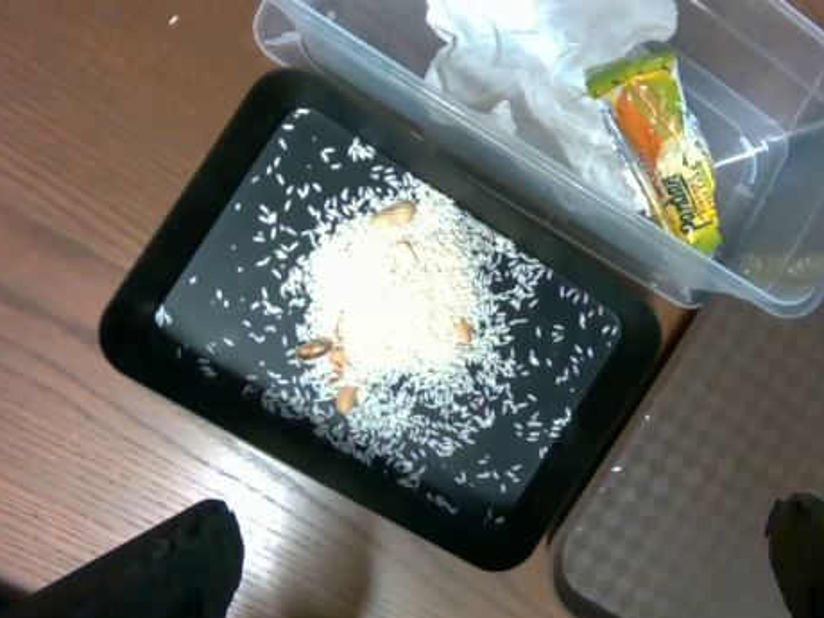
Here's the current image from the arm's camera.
* **the black tray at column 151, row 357 offset from gripper (L/R) (millimeters; count right as positive):** -200
* **Gripper-view vertical move to the snack wrapper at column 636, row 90:** up
* **remaining stroke from the fingertips to the black tray (millimeters):** 217
